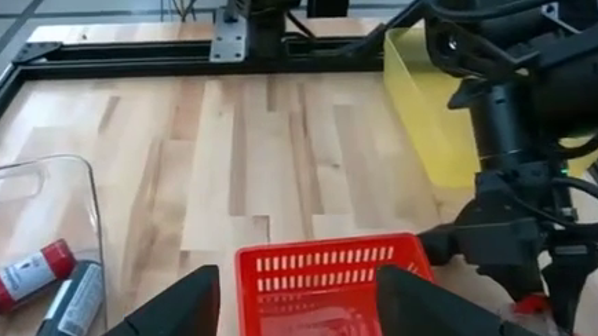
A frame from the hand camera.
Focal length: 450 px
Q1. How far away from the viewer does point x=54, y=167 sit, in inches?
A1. 19.8

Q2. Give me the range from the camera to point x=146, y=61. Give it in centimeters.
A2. 66.0

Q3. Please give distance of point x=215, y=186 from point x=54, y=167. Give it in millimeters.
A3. 198

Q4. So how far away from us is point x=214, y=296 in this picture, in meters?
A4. 0.092

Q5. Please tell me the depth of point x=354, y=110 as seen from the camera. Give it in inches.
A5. 23.8

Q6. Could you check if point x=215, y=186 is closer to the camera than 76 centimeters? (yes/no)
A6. Yes

